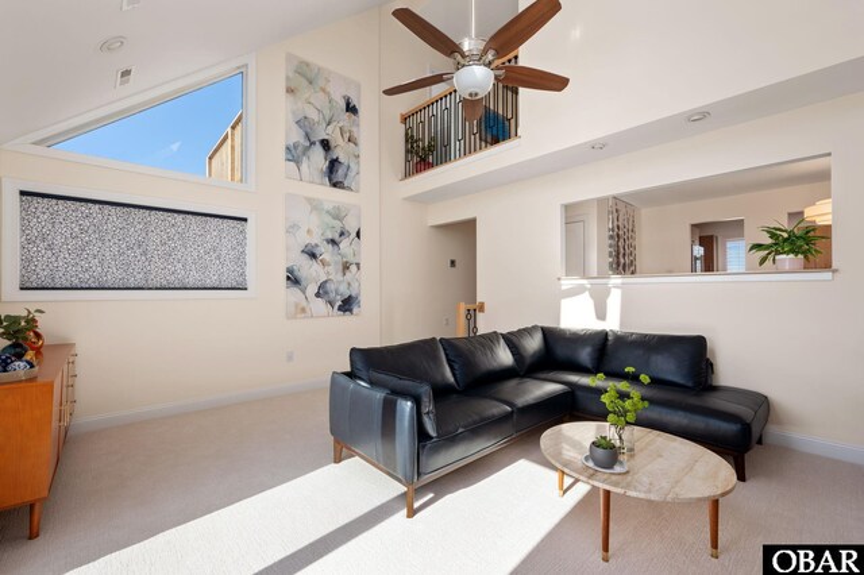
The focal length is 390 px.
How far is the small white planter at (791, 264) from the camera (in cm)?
309.2
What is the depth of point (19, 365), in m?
1.969
